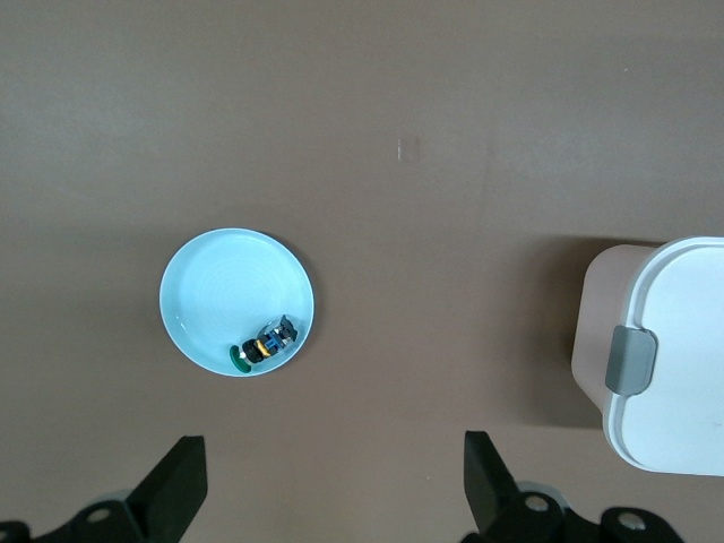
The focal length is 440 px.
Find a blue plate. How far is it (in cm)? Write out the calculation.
Location: (232, 279)
Opposite edges: (160, 302), (313, 302)
Size in pixels = 313 - 160 = 153 px
Actual size: about 18.6 cm
Depth = focal length * actual size / size in pixels = 440 * 18.6 / 153 = 53.5 cm
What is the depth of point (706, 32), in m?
0.486
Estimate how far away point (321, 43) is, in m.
0.485
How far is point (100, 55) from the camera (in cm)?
48.8
